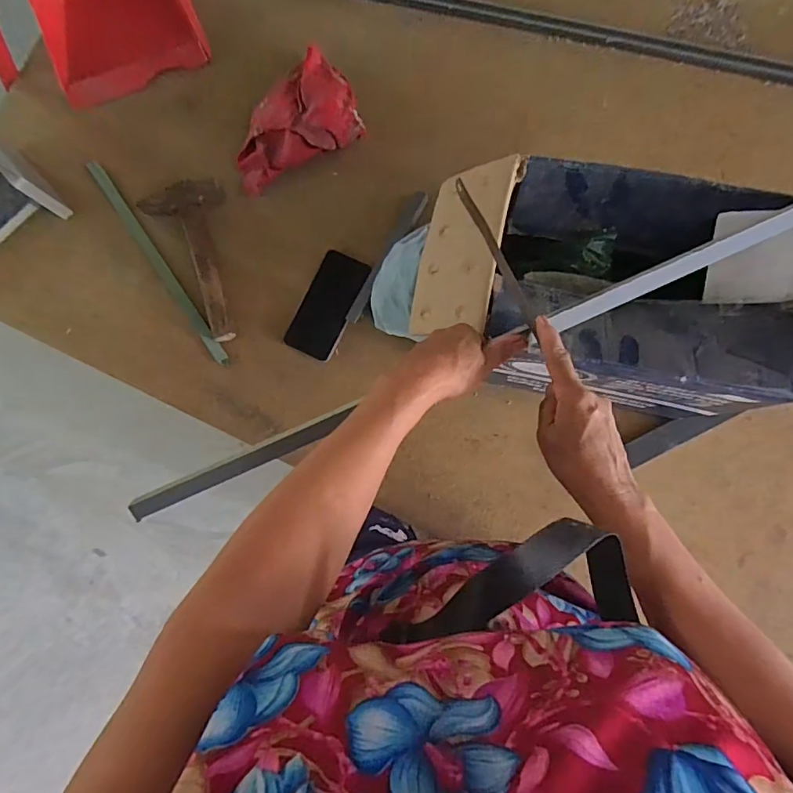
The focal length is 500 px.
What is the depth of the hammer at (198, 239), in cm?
73.0
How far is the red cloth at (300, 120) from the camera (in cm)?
73.1
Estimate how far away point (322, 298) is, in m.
0.729
